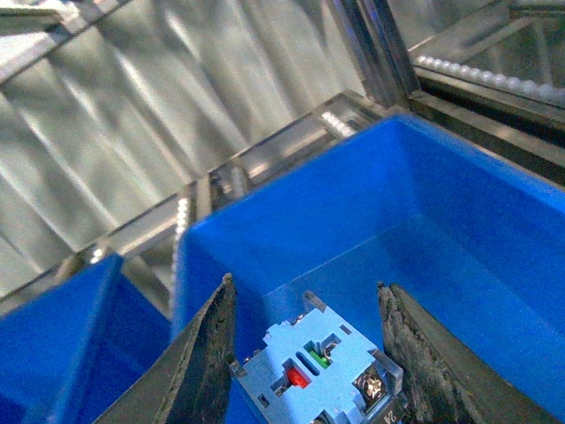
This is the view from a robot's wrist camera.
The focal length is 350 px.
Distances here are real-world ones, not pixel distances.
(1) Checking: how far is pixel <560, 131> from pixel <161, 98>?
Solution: 77.9 centimetres
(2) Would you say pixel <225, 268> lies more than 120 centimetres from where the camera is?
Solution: no
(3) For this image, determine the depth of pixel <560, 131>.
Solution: 48.1 centimetres
